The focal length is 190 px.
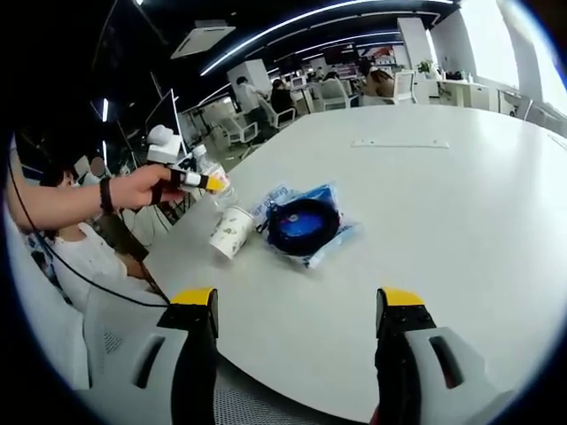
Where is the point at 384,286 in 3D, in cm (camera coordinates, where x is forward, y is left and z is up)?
(18.9, -10.9, -9.4)

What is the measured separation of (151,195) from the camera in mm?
287

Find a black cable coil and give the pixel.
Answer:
[305, 224]

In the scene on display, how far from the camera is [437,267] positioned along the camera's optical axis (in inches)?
6.79

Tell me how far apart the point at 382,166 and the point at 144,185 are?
49.0 centimetres

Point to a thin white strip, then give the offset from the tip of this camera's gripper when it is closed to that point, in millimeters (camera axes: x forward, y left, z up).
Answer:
[401,142], offset (315, -299, 241)

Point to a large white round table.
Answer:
(461, 204)

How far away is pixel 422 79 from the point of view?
74.38 inches

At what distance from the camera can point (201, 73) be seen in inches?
152.46

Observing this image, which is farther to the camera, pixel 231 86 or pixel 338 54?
pixel 231 86

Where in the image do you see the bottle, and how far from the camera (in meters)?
[224, 200], 0.426 meters

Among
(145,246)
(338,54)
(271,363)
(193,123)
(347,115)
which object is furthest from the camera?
(193,123)

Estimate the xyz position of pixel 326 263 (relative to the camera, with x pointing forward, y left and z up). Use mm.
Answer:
(246, -47, -77)

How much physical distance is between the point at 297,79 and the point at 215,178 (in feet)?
11.927

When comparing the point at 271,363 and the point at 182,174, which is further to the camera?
the point at 182,174

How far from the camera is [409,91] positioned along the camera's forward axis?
174.6 centimetres

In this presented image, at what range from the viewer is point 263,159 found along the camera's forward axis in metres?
0.662

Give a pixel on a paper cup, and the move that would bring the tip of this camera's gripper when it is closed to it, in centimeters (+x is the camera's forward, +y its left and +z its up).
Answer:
[230, 232], offset (16.8, 11.3, 1.4)

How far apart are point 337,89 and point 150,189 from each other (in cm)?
266.4

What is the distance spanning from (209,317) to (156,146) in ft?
1.091

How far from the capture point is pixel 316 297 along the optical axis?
211 millimetres

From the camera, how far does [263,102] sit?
2.891 meters
